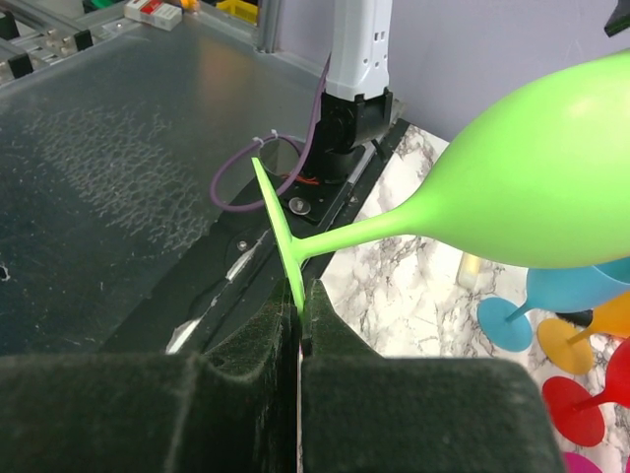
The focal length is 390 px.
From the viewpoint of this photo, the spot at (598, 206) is 12 centimeters away.
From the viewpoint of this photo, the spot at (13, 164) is 47 centimeters away.
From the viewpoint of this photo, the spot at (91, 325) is 37 centimeters away.
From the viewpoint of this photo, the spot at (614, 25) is 14 centimeters away.
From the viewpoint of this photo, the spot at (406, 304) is 47 centimeters away.
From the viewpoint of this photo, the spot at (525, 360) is 46 centimeters away.
